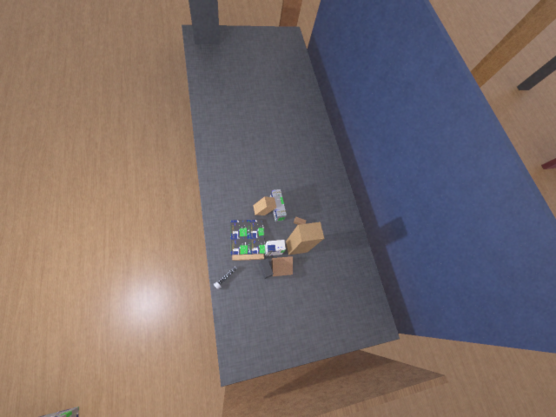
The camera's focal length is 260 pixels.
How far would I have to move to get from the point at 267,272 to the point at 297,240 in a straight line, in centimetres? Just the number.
17

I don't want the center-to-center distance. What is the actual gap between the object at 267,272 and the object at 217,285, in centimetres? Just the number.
8

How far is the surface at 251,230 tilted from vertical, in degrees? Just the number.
80

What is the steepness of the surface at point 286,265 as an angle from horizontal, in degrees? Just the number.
31

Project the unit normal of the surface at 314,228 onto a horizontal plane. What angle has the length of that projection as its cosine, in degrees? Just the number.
90

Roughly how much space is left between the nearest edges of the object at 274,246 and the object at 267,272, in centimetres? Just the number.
2

